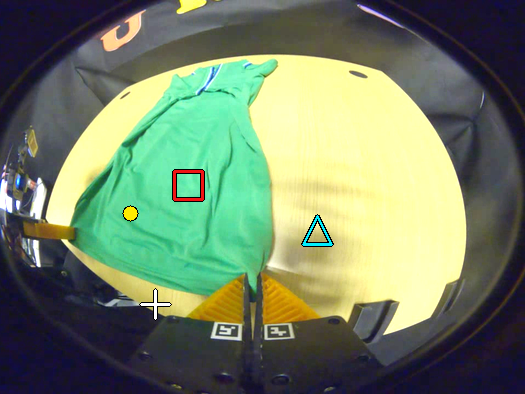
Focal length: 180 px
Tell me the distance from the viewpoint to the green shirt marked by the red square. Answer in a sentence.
Its depth is about 205 mm.
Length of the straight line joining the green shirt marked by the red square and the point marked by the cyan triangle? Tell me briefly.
Straight line: 162 mm.
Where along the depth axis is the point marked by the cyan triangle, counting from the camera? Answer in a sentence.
The depth is 176 mm.
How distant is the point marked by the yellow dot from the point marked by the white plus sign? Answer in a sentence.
That's roughly 147 mm.
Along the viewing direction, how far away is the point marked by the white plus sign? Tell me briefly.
Close to 154 mm.
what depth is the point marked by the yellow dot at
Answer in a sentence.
That's 192 mm.
